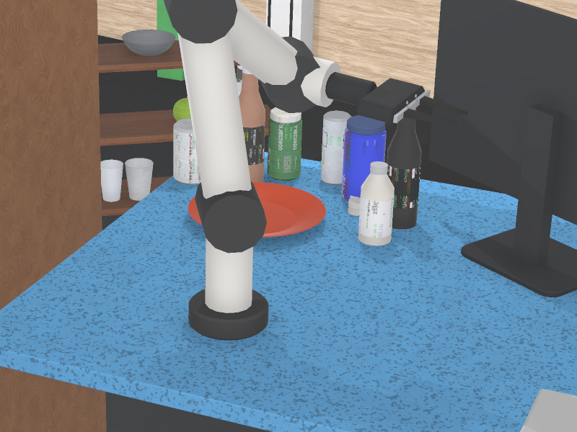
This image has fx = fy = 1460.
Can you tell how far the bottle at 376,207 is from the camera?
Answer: Its depth is about 2.49 m.
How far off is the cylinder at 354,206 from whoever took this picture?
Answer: Looks like 2.62 m.
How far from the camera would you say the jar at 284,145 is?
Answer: About 2.74 m.
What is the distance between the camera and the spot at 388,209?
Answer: About 2.50 m from the camera.
